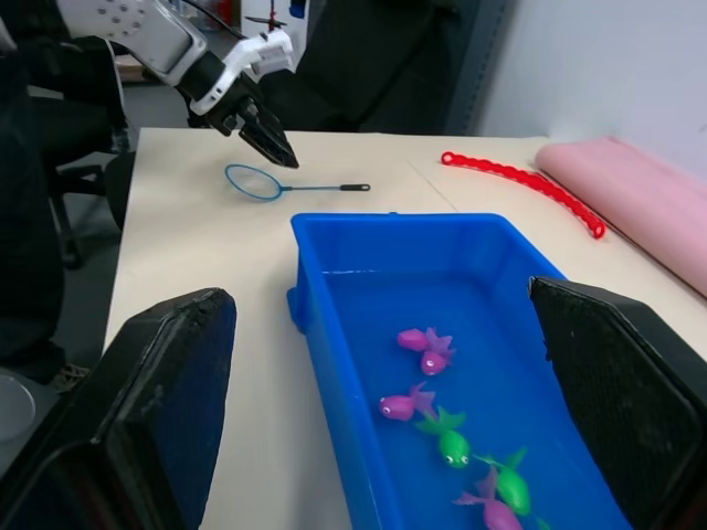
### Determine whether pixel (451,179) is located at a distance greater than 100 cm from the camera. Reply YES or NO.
NO

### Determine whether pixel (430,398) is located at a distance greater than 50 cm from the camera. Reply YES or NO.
NO

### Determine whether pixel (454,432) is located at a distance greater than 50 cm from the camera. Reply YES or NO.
NO

